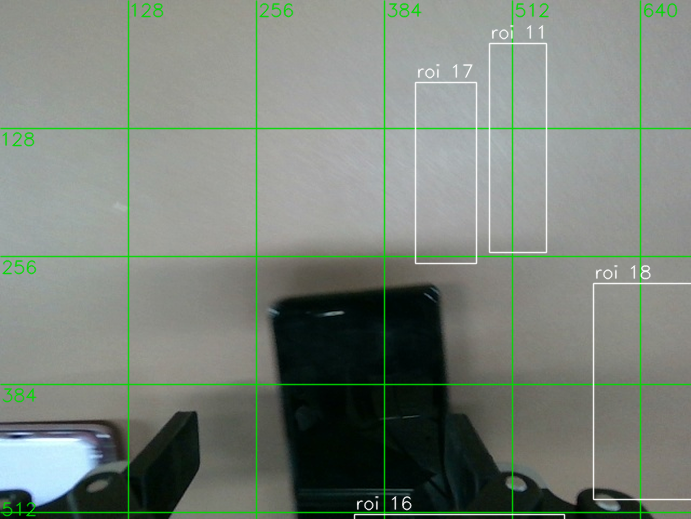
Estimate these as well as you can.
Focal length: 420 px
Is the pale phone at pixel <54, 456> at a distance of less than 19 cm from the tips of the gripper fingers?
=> yes
